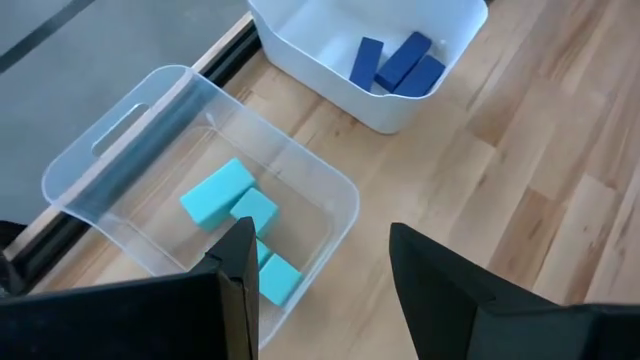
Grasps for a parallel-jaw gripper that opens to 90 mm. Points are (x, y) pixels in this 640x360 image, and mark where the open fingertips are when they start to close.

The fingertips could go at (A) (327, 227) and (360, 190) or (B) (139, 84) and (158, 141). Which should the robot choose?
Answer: B

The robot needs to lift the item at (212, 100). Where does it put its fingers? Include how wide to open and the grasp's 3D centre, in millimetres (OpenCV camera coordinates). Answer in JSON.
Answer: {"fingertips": [[218, 130], [256, 92]], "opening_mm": 48, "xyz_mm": [-72, -61, 277]}

